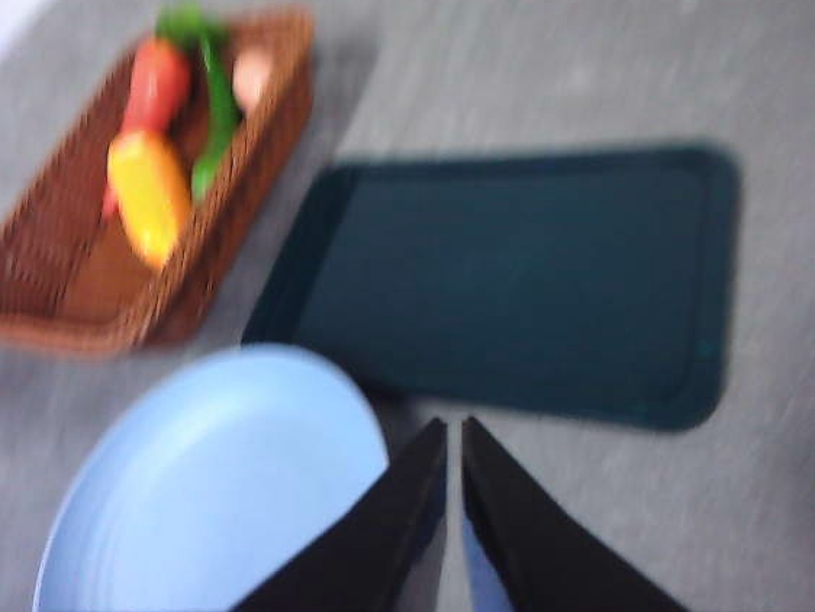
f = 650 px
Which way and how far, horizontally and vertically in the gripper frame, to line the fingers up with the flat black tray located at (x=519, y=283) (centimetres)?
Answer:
3.6cm to the right, 5.5cm down.
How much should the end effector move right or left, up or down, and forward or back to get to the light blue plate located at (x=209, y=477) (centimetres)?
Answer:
13.2cm to the left, 15.8cm down, 19.1cm forward.
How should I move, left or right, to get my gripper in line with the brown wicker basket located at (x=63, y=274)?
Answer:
Left.
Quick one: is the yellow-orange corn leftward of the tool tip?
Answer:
Yes.
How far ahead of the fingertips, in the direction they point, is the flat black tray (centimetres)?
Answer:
About 21.6cm.
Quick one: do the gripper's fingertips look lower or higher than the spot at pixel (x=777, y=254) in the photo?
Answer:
Lower.
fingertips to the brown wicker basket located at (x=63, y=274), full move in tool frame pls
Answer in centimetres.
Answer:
27.4cm to the left, 9.3cm down, 33.1cm forward.
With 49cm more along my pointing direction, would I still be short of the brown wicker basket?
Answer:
No.
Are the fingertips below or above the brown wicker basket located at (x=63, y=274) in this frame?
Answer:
Below.
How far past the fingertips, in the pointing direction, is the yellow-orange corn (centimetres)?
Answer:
About 32.4cm.
